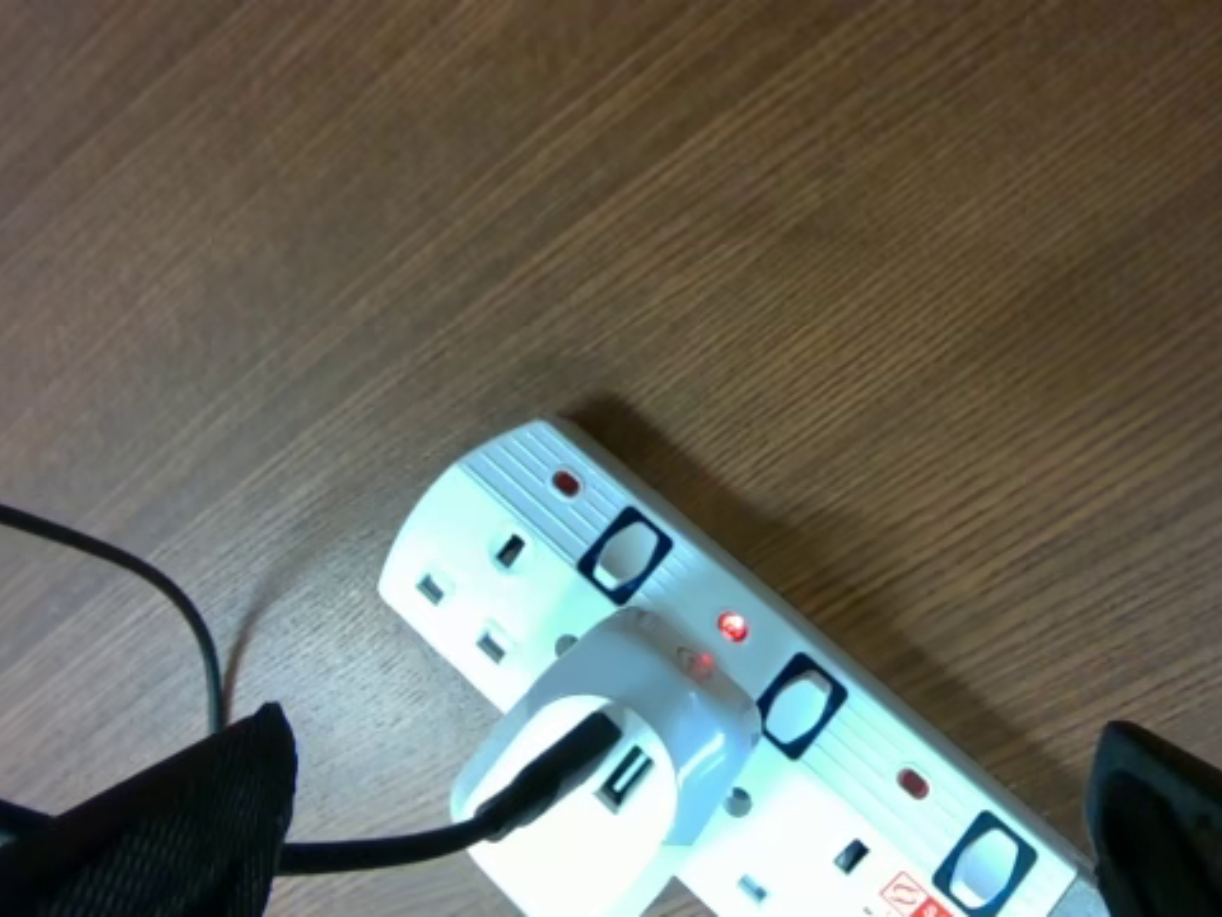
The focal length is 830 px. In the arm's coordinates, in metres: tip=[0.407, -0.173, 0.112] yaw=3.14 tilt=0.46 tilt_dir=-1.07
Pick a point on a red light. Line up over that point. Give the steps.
Red light: pixel (731, 622)
Going straight down, the gripper lands at: (805, 581)
Offset right in the picture: about -0.015 m
Offset up in the picture: about -0.008 m
Picture right, in the arm's axes = (cos(yaw), sin(yaw)) = (cos(3.14), sin(3.14)) = (-1.000, 0.002)
Picture up, in the arm's axes = (-sin(yaw), cos(yaw)) = (-0.002, -1.000)
Move = offset right * picture right + offset up * picture up = -0.015 * (-1.000, 0.002) + (-0.008) * (-0.002, -1.000) = (0.015, 0.008) m
Goal = tip + move = (0.407, -0.173) + (0.015, 0.008) = (0.422, -0.165) m
Distance to move = sqrt(0.015^2 + 0.008^2) = 0.017 m
Lined up already (within 0.02 m)? 0.017 < 0.02, so yes
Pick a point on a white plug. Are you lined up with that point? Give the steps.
White plug: pixel (589, 862)
Going straight down, the gripper lands at: (805, 581)
Offset right in the picture: about -0.037 m
Offset up in the picture: about -0.049 m
Picture right, in the arm's axes = (cos(yaw), sin(yaw)) = (cos(3.14), sin(3.14)) = (-1.000, 0.002)
Picture up, in the arm's axes = (-sin(yaw), cos(yaw)) = (-0.002, -1.000)
Move = offset right * picture right + offset up * picture up = -0.037 * (-1.000, 0.002) + (-0.049) * (-0.002, -1.000) = (0.037, 0.049) m
Goal = tip + move = (0.407, -0.173) + (0.037, 0.049) = (0.444, -0.124) m
Distance to move = sqrt(0.037^2 + 0.049^2) = 0.061 m
Lined up (within 0.02 m)? 0.061 >= 0.02, so no
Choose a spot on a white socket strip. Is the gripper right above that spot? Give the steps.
White socket strip: pixel (838, 849)
Going straight down, the gripper lands at: (805, 581)
Offset right in the picture: about 0.011 m
Offset up in the picture: about -0.058 m
Picture right, in the arm's axes = (cos(yaw), sin(yaw)) = (cos(3.14), sin(3.14)) = (-1.000, 0.002)
Picture up, in the arm's axes = (-sin(yaw), cos(yaw)) = (-0.002, -1.000)
Move = offset right * picture right + offset up * picture up = 0.011 * (-1.000, 0.002) + (-0.058) * (-0.002, -1.000) = (-0.011, 0.058) m
Goal = tip + move = (0.407, -0.173) + (-0.011, 0.058) = (0.396, -0.115) m
Distance to move = sqrt((-0.011)^2 + 0.058^2) = 0.059 m
Lined up (within 0.02 m)? 0.059 >= 0.02, so no
